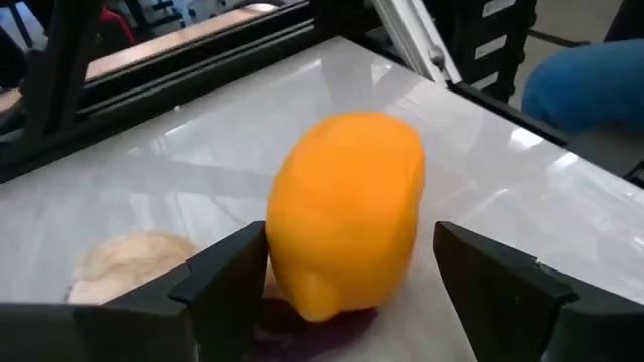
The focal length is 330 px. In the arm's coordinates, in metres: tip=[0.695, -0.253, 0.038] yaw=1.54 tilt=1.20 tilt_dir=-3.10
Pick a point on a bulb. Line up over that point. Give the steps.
Bulb: at (126, 263)
Where the gripper would land: (354, 240)
Gap right in the image ≈ -0.073 m
Gap up in the image ≈ -0.008 m
Image right, in the arm's axes = (cos(yaw), sin(yaw)) = (cos(1.54), sin(1.54)) = (0.031, 1.000)
Image up, in the arm's axes = (-sin(yaw), cos(yaw)) = (-1.000, 0.031)
Move = gap right × image right + gap up × image up = -0.073 × (0.031, 1.000) + (-0.008) × (-1.000, 0.031) = (0.006, -0.073) m
New position = tip + move = (0.695, -0.253) + (0.006, -0.073) = (0.701, -0.326) m
Length of the move = √(0.006² + (-0.073)²) = 0.073 m
Lined up to begin with (within 0.02 m)? 0.073 ≥ 0.02, so no
